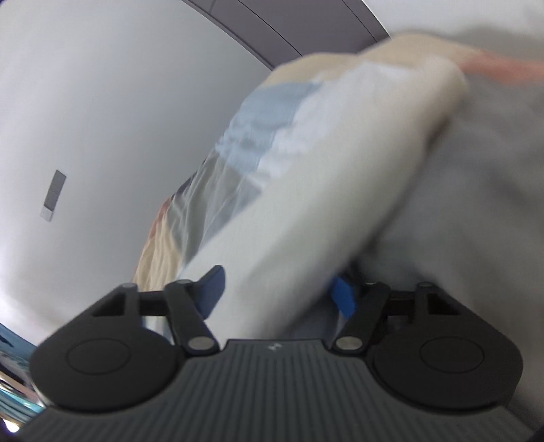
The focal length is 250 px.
Prompt: Depth estimate for the surface at (x=407, y=236), please. I need it in mm.
Response: I'd estimate 115 millimeters.

Prompt: Judging from the image, how far is the surface at (x=267, y=51) from the surface at (x=457, y=362) in mm?
Response: About 1496 millimeters, straight-line.

Prompt: Which object lies further away from the lens, the surface at (x=267, y=51) or the surface at (x=201, y=143)?
Response: The surface at (x=201, y=143) lies farther out.

